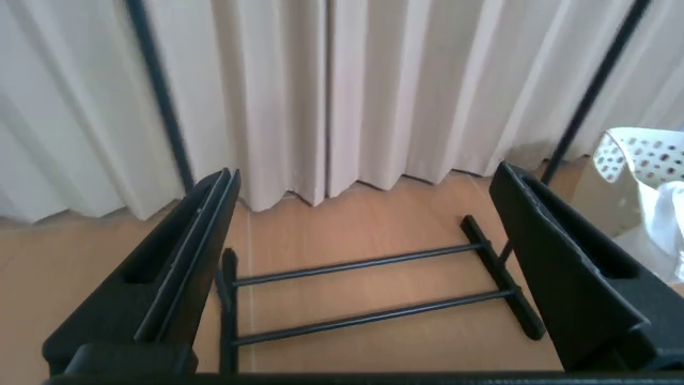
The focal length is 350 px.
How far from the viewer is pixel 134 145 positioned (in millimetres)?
959

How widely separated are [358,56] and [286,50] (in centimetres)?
18.7

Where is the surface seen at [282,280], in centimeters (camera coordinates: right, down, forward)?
(-15.2, 24.3, 95.7)

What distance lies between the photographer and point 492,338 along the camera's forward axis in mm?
855

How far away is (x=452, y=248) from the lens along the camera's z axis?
3.413 feet

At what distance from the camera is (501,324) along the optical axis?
88.2 centimetres

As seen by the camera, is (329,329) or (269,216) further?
(269,216)

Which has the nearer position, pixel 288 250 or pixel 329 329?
pixel 329 329

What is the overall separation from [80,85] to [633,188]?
129.7 cm

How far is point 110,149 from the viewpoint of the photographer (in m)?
0.914

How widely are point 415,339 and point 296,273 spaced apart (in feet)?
1.147

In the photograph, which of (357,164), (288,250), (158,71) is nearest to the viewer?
(158,71)

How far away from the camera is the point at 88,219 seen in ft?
3.608

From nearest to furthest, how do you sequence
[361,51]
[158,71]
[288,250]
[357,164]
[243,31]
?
[158,71]
[243,31]
[361,51]
[288,250]
[357,164]

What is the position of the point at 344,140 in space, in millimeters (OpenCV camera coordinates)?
(20, -155, 1047)

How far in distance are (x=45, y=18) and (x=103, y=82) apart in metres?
0.158

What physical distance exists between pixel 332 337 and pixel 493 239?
0.598 m

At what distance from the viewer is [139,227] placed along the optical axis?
1082 mm

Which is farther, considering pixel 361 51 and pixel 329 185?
pixel 329 185

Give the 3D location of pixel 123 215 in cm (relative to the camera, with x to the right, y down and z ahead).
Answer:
(-68.8, 7.5, 111.5)

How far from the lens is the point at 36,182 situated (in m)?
0.974

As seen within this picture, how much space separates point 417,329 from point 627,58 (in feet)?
3.482

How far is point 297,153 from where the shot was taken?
3.473 feet
